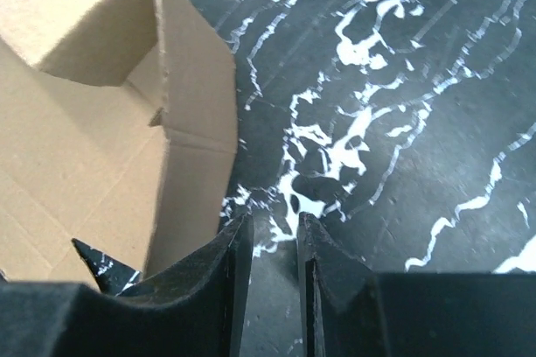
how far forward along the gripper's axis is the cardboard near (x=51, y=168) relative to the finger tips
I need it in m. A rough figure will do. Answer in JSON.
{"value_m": 0.06}
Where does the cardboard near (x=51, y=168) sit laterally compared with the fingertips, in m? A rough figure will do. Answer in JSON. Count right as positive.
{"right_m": -0.13}
